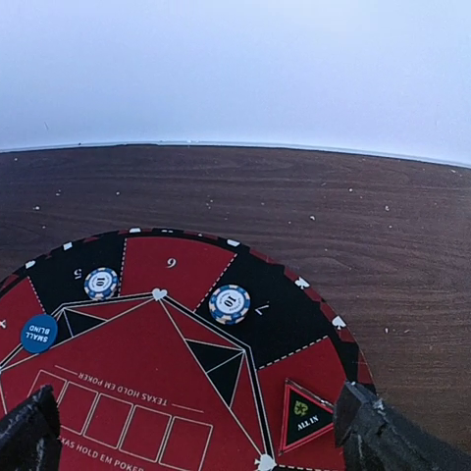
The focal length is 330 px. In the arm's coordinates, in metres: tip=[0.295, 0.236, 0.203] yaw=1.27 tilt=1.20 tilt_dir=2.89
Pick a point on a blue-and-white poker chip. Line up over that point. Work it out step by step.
Blue-and-white poker chip: pixel (101, 282)
Spot straight below the gripper: (230, 463)
Gap right in the picture ≈ -0.133 m
Gap up in the picture ≈ 0.192 m
Picture right, in the arm's axes = (cos(yaw), sin(yaw)) = (cos(1.27), sin(1.27)) = (0.296, 0.955)
Picture up, in the arm's axes = (-sin(yaw), cos(yaw)) = (-0.955, 0.296)
Move = gap right * picture right + gap up * picture up = -0.133 * (0.296, 0.955) + 0.192 * (-0.955, 0.296) = (-0.223, -0.070) m
New position = tip + move = (0.295, 0.236) + (-0.223, -0.070) = (0.072, 0.166) m
Distance to move = sqrt((-0.223)^2 + (-0.070)^2) = 0.234 m
Already lined up (within 0.02 m)? 0.234 >= 0.02, so no
